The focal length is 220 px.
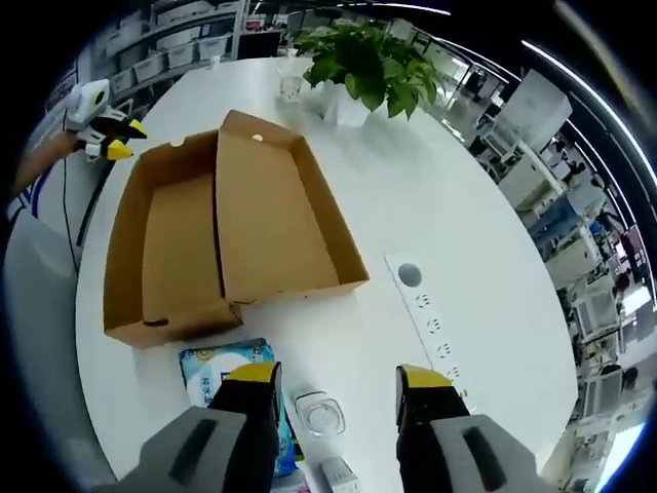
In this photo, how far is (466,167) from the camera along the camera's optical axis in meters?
0.59

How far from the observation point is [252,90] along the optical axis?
52.7 cm

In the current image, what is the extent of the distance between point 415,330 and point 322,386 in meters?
0.15

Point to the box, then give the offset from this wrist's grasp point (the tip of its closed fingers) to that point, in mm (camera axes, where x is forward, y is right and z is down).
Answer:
(221, 231), offset (58, -126, -87)

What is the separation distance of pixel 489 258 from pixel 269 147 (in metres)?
0.50

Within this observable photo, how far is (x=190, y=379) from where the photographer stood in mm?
140

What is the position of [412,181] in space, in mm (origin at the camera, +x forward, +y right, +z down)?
(446, 163, -188)

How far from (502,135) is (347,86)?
2.92 metres

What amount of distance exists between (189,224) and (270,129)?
0.686ft

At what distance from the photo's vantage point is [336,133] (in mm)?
469

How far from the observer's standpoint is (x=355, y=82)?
33.0 cm

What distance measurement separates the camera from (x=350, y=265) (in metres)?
0.27

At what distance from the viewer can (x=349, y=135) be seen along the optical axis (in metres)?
0.48

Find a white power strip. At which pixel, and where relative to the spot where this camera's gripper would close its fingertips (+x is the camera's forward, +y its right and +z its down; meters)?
(431, 329), offset (0.165, 0.125, 0.041)

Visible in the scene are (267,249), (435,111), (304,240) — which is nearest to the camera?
(267,249)

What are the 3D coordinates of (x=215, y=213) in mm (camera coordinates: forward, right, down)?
(289, -193, -80)

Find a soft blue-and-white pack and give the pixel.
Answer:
[226,372]

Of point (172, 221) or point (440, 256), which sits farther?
point (440, 256)

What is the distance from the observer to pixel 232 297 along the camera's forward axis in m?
0.17

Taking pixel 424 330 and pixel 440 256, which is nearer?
pixel 424 330
